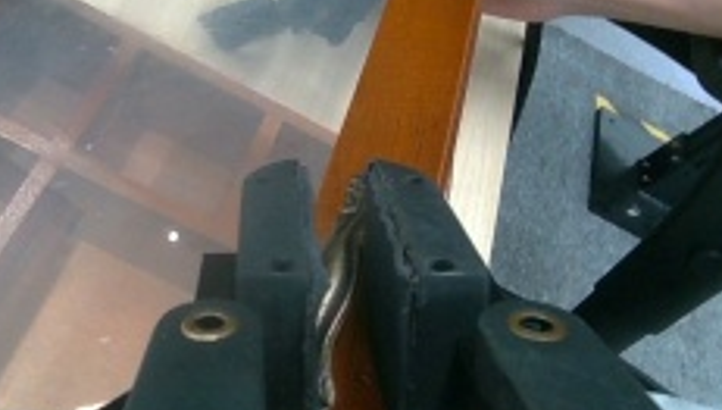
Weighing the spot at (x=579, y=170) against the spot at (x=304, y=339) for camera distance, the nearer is the spot at (x=304, y=339).
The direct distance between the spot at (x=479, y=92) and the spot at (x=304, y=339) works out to 36.6 centimetres.
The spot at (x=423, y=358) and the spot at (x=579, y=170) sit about 158.7 centimetres from each other.
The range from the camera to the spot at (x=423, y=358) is 8.1 centimetres.
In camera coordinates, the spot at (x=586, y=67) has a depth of 179.8 centimetres.
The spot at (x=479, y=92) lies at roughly 42.8 centimetres from the camera.
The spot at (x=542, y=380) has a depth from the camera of 6.7 centimetres.
